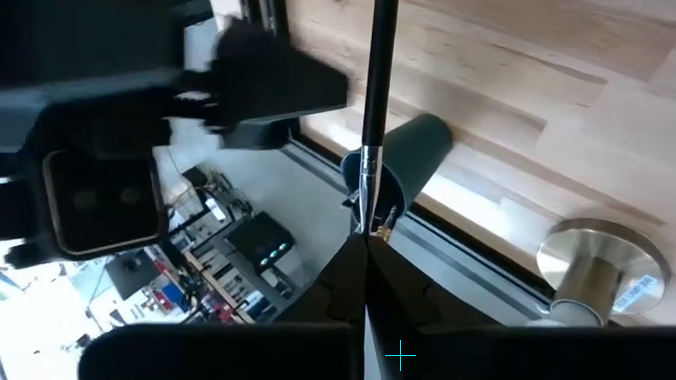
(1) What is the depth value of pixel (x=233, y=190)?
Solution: 382.3 centimetres
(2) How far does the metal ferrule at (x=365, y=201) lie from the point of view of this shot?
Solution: 10.8 centimetres
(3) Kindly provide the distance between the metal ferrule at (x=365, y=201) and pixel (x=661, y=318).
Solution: 37.6 centimetres
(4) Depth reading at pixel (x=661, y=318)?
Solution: 31.6 centimetres
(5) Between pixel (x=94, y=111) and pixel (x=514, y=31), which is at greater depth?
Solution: pixel (x=514, y=31)
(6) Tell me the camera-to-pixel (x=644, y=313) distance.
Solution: 32.5 centimetres
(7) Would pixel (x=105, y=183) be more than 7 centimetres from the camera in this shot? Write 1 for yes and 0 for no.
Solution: 1
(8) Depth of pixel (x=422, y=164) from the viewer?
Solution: 32.7 centimetres
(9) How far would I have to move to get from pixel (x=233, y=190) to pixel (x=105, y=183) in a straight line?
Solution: 383.2 centimetres
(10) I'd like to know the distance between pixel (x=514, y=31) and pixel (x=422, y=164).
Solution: 13.1 centimetres
